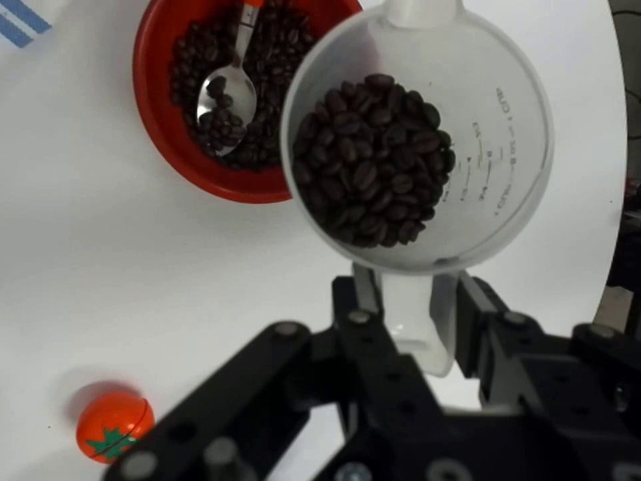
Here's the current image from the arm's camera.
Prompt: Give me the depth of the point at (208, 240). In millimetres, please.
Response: Its depth is about 405 mm.

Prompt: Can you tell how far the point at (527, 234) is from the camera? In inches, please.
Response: Roughly 19.9 in from the viewpoint.

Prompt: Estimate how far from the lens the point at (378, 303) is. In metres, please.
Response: It's 0.140 m away.

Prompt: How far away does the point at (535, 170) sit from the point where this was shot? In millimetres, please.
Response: Looks like 171 mm.

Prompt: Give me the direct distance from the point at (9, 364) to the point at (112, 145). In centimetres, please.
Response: Roughly 19.3 cm in a straight line.

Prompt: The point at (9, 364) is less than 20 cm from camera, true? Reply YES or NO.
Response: NO

